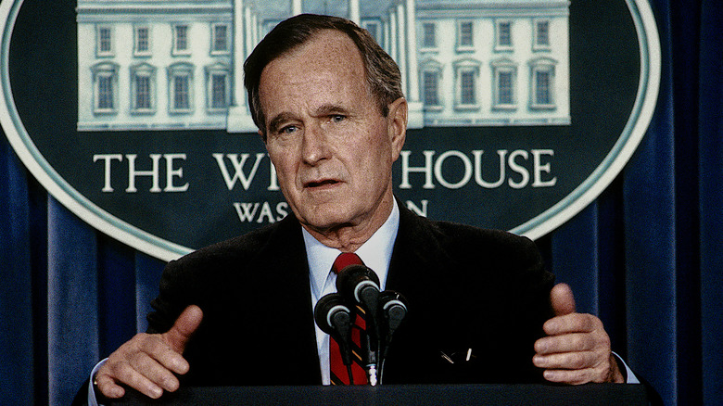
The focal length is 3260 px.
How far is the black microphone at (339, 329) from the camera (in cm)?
360.0
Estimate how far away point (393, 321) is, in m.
3.604
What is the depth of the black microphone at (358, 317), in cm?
361.3
